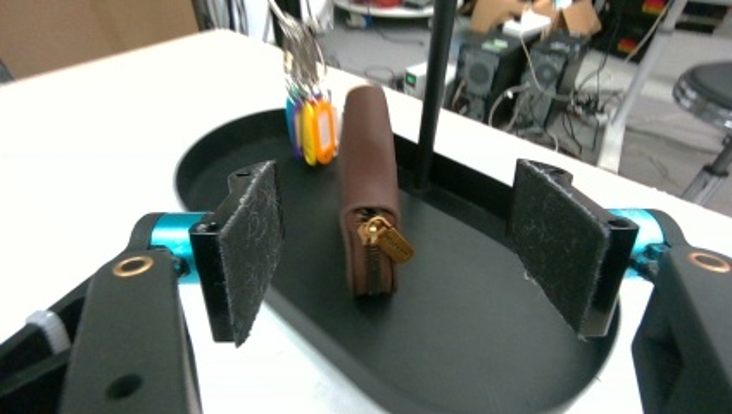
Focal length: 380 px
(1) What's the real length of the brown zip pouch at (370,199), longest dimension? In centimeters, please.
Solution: 11.4 cm
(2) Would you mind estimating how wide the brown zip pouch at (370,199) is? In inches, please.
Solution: 1.0 in
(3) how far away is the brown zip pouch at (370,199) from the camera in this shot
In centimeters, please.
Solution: 15.2 cm
